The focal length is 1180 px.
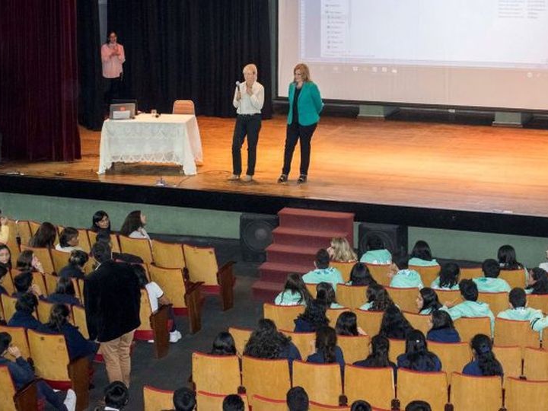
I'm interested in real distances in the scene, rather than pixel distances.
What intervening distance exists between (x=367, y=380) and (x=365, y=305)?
158 centimetres

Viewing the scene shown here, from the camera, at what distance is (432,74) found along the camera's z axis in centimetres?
1619

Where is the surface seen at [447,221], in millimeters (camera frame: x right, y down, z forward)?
(1726, 162, 11676)

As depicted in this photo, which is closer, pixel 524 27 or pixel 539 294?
pixel 539 294

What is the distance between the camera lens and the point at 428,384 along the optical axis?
24.4 feet

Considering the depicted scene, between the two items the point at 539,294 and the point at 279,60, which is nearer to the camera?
the point at 539,294

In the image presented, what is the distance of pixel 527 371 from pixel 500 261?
7.71 ft

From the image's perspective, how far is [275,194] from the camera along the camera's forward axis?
12305 mm

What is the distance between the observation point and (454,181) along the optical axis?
13.0 metres

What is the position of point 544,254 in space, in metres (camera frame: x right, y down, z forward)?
(2.71, 0.49, 11.79)

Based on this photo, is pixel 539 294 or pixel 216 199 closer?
pixel 539 294

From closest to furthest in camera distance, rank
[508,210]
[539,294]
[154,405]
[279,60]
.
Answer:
[154,405], [539,294], [508,210], [279,60]

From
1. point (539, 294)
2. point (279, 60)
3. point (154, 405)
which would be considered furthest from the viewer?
point (279, 60)

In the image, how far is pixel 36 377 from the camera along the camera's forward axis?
8137 millimetres

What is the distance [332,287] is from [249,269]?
2872mm

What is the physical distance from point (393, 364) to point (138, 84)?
36.3 ft

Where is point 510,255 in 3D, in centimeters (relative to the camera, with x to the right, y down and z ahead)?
(203, 43, 1011)

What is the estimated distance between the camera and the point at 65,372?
8379 millimetres

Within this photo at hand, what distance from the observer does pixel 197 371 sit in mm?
7866

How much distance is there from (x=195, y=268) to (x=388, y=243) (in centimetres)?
230

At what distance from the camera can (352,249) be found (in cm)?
1167

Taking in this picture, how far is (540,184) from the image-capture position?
12780 mm

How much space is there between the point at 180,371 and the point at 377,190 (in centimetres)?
393
